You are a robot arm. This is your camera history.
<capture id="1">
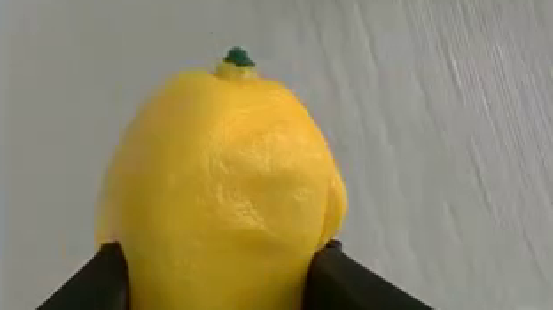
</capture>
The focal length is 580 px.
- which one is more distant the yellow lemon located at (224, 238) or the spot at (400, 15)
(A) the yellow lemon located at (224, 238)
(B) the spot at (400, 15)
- B
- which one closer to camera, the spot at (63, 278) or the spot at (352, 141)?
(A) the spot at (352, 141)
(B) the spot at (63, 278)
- B
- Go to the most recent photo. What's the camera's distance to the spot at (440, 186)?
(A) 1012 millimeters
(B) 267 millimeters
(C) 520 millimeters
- B
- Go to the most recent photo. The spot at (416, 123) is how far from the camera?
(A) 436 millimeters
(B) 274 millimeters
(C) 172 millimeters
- B
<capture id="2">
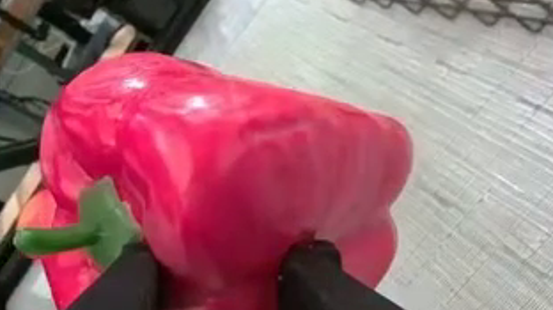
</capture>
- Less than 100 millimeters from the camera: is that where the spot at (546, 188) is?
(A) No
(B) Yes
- A
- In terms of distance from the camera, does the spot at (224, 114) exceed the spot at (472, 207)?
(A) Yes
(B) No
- B
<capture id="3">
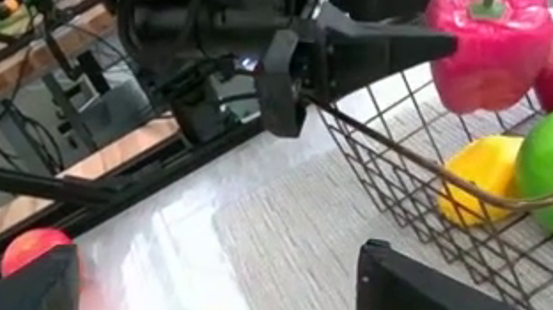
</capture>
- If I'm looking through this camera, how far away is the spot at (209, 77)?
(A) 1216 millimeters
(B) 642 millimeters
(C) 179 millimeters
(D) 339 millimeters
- B
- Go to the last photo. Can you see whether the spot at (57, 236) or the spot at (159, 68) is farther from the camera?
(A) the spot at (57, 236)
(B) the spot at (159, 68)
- A
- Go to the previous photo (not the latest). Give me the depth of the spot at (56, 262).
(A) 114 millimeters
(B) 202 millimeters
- A
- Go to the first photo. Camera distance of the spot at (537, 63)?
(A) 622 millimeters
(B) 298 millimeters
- B
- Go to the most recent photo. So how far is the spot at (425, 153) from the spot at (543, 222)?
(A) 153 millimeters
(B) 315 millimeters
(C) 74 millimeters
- A
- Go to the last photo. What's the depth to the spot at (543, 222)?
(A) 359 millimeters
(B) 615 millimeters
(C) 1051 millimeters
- A
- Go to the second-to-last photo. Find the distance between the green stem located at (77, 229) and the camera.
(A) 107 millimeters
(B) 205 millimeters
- A
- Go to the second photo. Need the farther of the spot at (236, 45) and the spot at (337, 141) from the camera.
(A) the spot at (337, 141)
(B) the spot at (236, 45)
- B
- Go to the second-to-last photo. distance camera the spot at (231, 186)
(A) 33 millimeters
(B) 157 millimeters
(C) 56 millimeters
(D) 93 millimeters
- D
